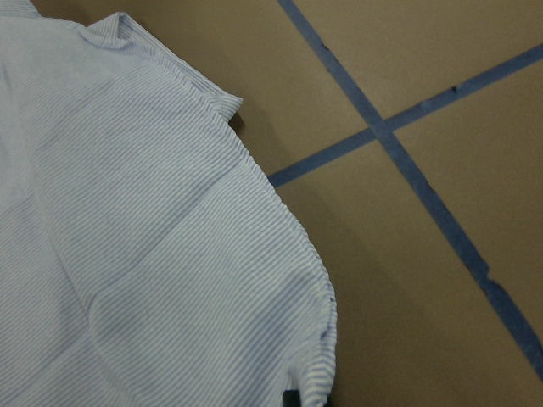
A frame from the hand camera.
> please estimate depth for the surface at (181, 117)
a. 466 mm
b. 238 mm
b
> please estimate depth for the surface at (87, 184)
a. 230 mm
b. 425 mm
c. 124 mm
a
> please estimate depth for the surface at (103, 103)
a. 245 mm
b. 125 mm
a
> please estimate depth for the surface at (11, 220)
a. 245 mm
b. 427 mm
a
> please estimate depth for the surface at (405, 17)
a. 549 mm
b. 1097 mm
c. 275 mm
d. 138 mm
c
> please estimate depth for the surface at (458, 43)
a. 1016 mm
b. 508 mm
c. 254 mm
c
